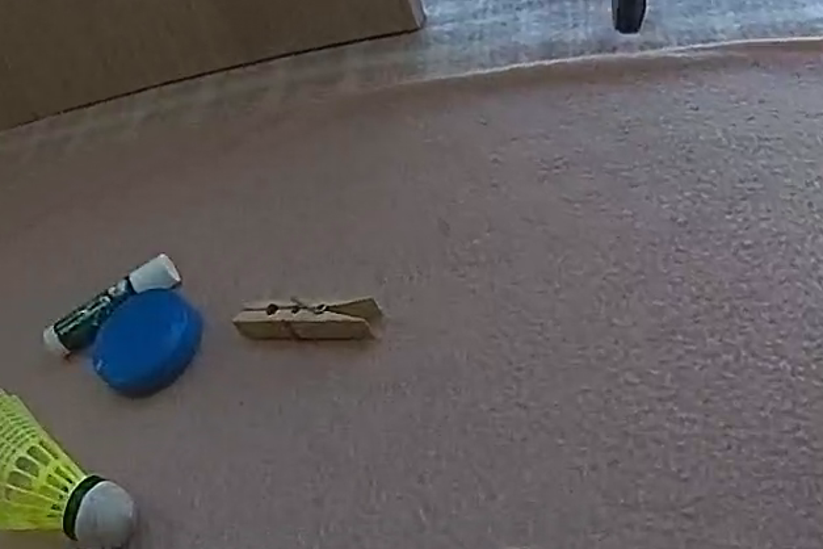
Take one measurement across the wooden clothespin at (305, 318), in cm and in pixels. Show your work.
Physical size ≈ 6.0 cm
Edges: (234, 320), (382, 317)
Size in pixels = sqrt((382 - 234)^2 + (320 - 317)^2) = 148 px
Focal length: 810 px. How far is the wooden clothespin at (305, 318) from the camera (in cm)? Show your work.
Depth = focal length * physical size / size in pixels = 810 * 6.0 / 148 = 32.8 cm
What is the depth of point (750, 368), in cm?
23.0
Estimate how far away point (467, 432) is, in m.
0.266
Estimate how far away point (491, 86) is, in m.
0.352
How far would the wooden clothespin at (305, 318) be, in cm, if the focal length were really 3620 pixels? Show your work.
Depth = focal length * physical size / size in pixels = 3620 * 6.0 / 148 = 146.8 cm
